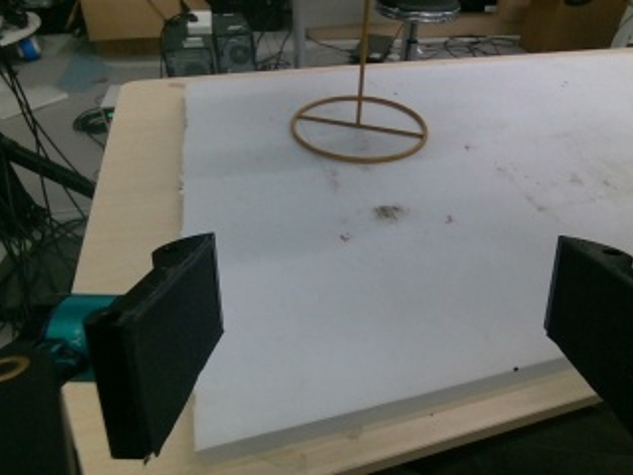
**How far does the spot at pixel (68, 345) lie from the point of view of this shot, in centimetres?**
7.5

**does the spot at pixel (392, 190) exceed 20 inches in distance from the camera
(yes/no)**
No.

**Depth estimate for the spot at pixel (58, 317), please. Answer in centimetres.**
7.9

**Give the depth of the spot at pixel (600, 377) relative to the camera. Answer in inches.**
3.1

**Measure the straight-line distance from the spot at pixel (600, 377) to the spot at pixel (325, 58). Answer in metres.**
2.648

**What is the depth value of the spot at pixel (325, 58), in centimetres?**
250.2

